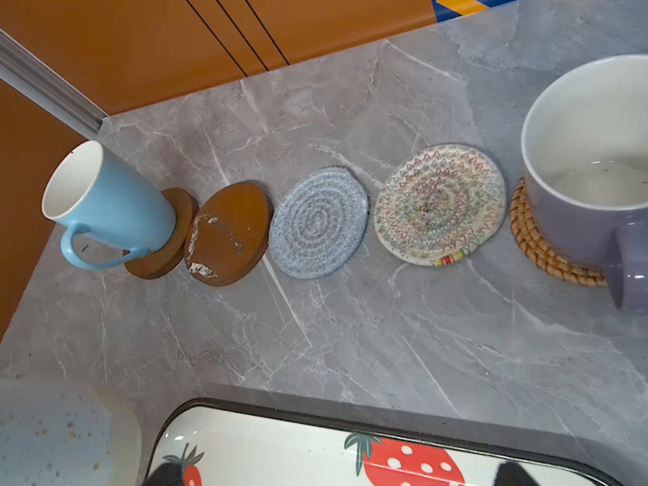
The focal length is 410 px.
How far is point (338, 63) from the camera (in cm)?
46.9
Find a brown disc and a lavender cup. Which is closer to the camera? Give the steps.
Brown disc: at (231, 224), depth ~ 42.2 cm
Lavender cup: at (628, 126), depth ~ 24.1 cm
Compare the depths: 24.1 < 42.2
Closer to the camera: lavender cup
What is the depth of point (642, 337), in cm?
24.0
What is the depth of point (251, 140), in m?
0.483
